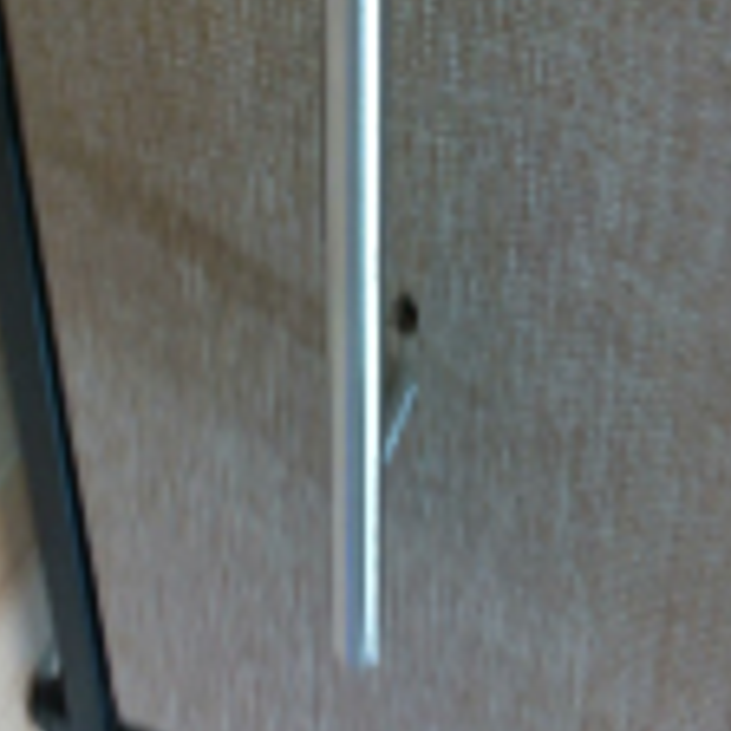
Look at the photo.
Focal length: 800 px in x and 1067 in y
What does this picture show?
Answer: It's a blurry close-up of a shiny silver bar running down a brownish-grey, woven-looking surface, with a small dark spot beside it and a dark strip along the left edge.
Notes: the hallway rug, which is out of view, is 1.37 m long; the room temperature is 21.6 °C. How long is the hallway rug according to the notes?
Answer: 1.37 m
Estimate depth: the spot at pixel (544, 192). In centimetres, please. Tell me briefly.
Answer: Close to 16 centimetres.
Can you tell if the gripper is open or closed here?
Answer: No, the gripper's fingers can't be clearly made out in this photo, so I can't tell.
